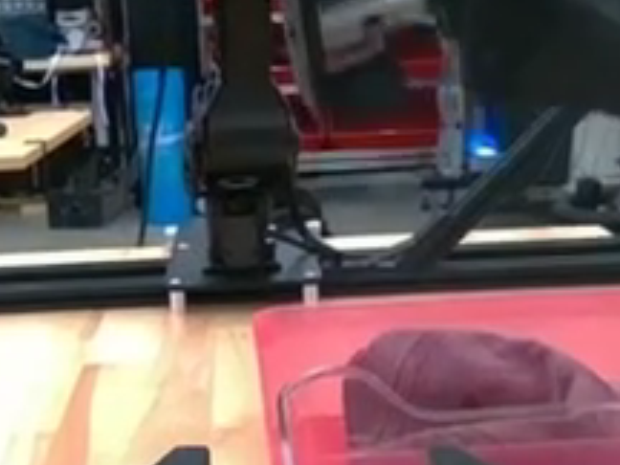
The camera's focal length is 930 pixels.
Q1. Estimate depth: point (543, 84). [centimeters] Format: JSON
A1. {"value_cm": 26.9}

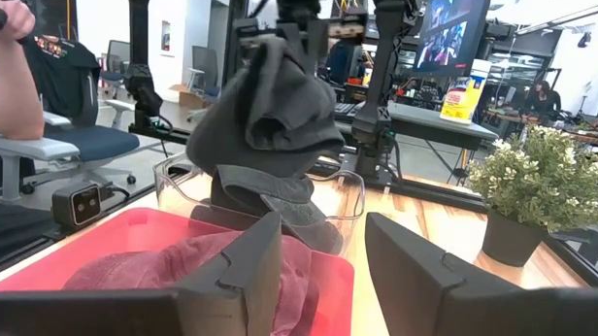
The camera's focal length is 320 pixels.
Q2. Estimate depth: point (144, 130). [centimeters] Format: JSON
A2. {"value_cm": 85.6}

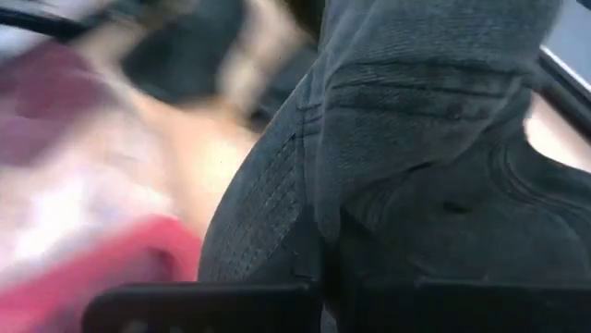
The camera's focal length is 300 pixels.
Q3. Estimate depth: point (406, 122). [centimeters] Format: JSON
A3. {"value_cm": 9.5}

